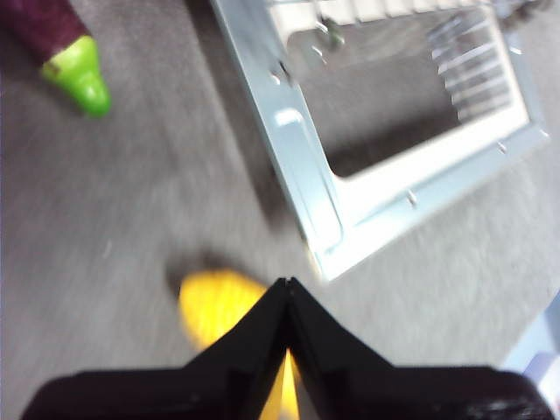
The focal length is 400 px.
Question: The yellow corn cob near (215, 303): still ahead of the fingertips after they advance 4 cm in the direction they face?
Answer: yes

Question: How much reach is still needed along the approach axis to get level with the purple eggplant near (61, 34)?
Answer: approx. 7.8 cm

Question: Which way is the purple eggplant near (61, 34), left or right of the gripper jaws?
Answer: left

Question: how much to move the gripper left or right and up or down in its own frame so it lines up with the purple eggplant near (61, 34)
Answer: left by 9.6 cm / up by 8.2 cm

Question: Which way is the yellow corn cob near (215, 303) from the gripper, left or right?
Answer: left

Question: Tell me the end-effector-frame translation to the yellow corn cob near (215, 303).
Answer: left by 3.5 cm / down by 3.6 cm / forward by 5.6 cm

